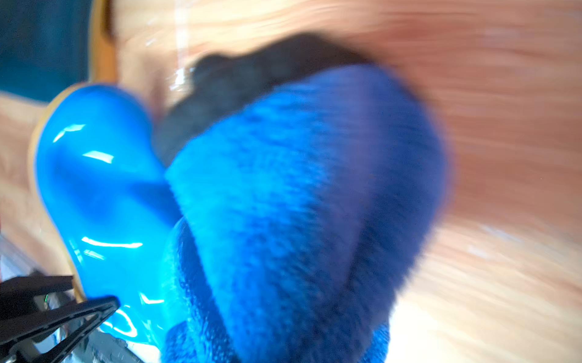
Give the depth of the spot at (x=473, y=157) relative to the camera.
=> Approximately 0.123 metres.
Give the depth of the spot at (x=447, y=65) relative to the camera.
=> Approximately 0.122 metres.
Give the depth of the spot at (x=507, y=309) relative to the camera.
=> Approximately 0.125 metres.
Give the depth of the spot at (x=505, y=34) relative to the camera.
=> Approximately 0.112 metres.
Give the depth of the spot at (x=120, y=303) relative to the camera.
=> Approximately 0.192 metres.
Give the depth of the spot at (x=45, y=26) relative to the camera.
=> Approximately 0.203 metres.
